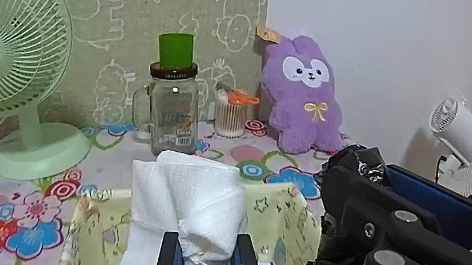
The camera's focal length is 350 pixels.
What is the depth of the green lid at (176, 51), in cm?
51.0
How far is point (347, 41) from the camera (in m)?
0.66
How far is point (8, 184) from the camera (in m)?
0.46
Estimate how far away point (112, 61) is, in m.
0.60
